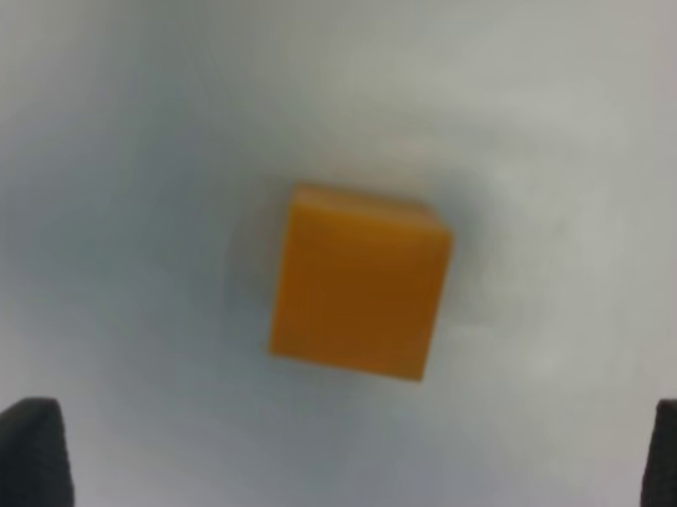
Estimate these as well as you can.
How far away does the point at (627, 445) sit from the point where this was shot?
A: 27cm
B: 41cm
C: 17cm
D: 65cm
A: 27cm
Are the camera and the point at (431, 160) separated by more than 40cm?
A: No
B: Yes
A: No
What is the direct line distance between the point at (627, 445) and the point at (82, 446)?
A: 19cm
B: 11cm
A: 19cm
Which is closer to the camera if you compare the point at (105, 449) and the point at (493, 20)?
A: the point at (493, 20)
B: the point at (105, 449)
A: the point at (493, 20)
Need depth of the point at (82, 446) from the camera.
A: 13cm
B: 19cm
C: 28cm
C: 28cm
